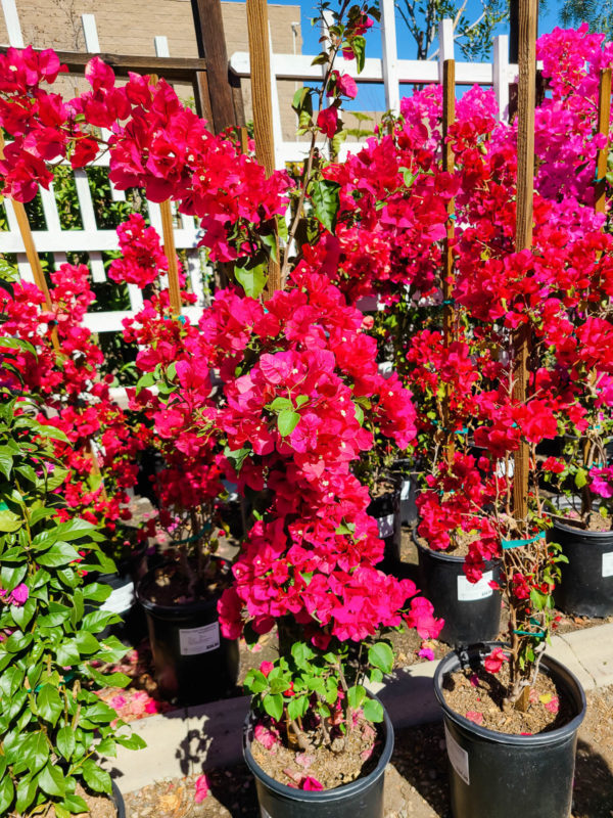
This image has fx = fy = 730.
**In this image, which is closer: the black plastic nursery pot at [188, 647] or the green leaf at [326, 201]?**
The green leaf.

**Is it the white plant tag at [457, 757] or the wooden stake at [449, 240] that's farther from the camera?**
The wooden stake sits farther back.

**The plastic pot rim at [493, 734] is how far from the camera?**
I'd say 1.38 m.

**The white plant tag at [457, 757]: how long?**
Best guess, 0.13 m.

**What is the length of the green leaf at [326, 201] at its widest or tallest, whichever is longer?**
Roughly 0.09 m at its longest.

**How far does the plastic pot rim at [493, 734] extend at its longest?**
Around 0.29 m, longest side.

